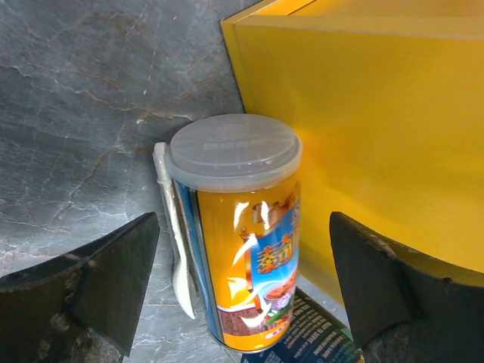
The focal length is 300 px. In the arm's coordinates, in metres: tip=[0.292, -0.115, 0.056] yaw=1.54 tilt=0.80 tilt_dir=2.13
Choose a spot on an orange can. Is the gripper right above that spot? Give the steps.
Orange can: at (253, 257)
Where the gripper would land: (241, 219)
Offset right in the image ≈ 0.000 m
Offset up in the image ≈ -0.017 m
Image right, in the arm's axes = (cos(yaw), sin(yaw)) = (cos(1.54), sin(1.54)) = (0.031, 1.000)
Image up, in the arm's axes = (-sin(yaw), cos(yaw)) = (-1.000, 0.031)
Move = offset right × image right + offset up × image up = 0.000 × (0.031, 1.000) + (-0.017) × (-1.000, 0.031) = (0.017, -0.001) m
Target = tip + move = (0.292, -0.115) + (0.017, -0.001) = (0.309, -0.116) m
Distance to move = √(0.017² + (-0.001)²) = 0.017 m
Lined up (within 0.02 m)? 0.017 < 0.02, so yes
